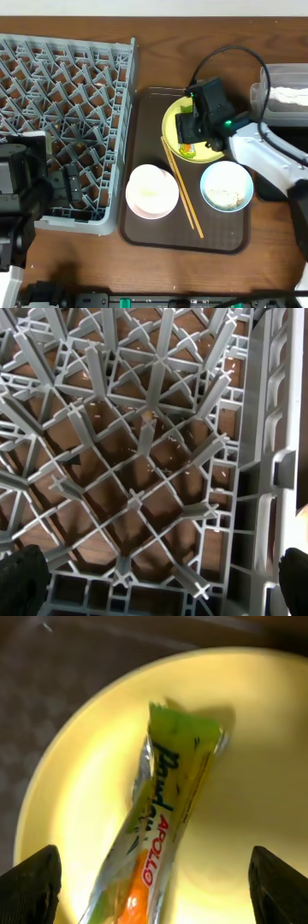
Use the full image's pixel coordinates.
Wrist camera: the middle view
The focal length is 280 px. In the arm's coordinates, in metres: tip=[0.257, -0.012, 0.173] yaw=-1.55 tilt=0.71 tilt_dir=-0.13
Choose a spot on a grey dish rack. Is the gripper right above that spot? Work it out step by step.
Grey dish rack: pixel (143, 436)
Spot straight below the gripper: (136, 541)
Gap right in the picture ≈ 0.000 m
Gap up in the picture ≈ 0.084 m
Picture right, in the arm's axes = (cos(yaw), sin(yaw)) = (cos(-1.55), sin(-1.55)) = (0.021, -1.000)
Picture up, in the arm's axes = (-sin(yaw), cos(yaw)) = (1.000, 0.021)
Move = gap right × picture right + gap up × picture up = 0.000 × (0.021, -1.000) + 0.084 × (1.000, 0.021) = (0.084, 0.002) m
Goal = tip + move = (0.257, -0.012) + (0.084, 0.002) = (0.341, -0.010) m
Distance to move = √(0.084² + 0.002²) = 0.084 m
Lined up (within 0.02 m)? 0.084 ≥ 0.02, so no
